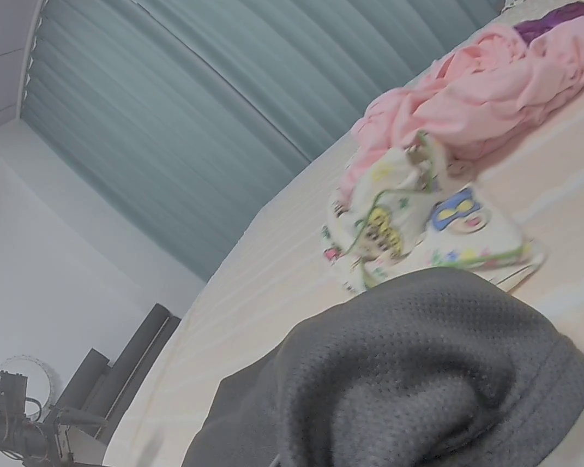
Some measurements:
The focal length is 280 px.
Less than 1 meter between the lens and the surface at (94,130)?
No.
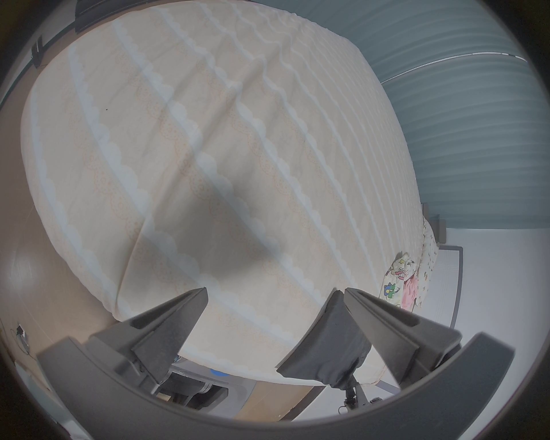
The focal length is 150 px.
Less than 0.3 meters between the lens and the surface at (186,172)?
Yes.
